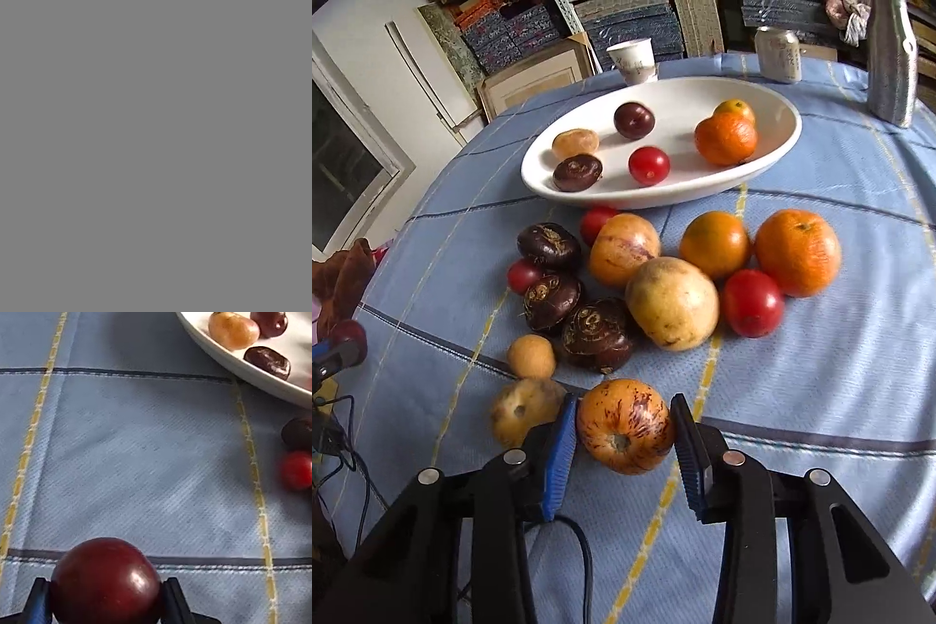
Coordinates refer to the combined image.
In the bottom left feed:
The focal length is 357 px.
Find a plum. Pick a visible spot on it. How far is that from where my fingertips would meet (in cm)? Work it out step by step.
Where the fingertips would meet: pixel (104, 593), depth ~ 13.1 cm
Plum: pixel (108, 592), depth ~ 10.7 cm
Forward = object depth - fingertip depth = 10.7 - 13.1 = -2.4 cm
Right of the fingertips ~ 0.1 cm
Down from the fingertips ~ -0.7 cm
Total distance = sqrt(forward**2 + right**2 + down**2) = sqrt((-2.4)**2 + 0.1**2 + (-0.7)**2) = 2.5 cm
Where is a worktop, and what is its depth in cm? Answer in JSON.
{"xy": [52, 409], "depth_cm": 26.0}
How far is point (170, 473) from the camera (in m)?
0.230
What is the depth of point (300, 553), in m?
0.200
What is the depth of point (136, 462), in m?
0.235
